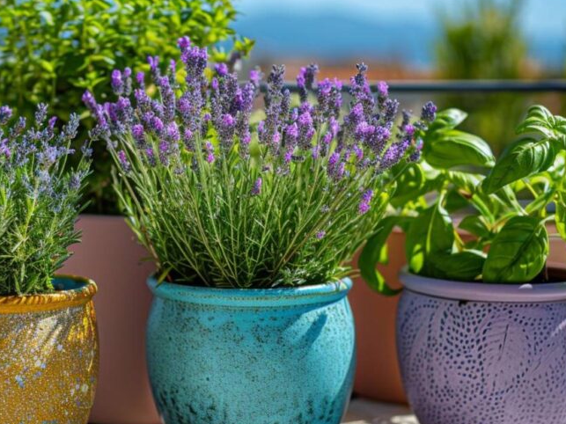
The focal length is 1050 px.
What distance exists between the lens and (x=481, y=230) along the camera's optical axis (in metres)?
2.43

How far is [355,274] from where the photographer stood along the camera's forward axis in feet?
8.72

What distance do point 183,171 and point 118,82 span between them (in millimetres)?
258

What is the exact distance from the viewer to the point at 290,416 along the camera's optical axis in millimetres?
2121

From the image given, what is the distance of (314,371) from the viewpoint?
2.13 metres

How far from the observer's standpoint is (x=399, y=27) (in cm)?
6054

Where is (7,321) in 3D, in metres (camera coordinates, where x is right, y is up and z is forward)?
(-0.51, -0.20, 1.94)

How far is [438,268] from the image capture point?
236 cm

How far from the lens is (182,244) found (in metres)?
2.15

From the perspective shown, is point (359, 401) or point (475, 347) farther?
point (359, 401)

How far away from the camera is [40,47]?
254 cm

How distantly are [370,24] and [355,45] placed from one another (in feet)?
12.7

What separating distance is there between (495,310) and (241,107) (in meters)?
0.70

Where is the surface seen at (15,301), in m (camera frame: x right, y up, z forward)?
(-0.50, -0.17, 1.95)

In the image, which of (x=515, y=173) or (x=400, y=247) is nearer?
(x=515, y=173)

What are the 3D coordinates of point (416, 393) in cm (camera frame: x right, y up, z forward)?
(30, -40, 236)

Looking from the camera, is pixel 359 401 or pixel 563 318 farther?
pixel 359 401

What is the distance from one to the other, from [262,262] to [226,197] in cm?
15

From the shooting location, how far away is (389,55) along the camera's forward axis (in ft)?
62.0

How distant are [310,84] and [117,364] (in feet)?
2.62

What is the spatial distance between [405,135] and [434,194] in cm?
187
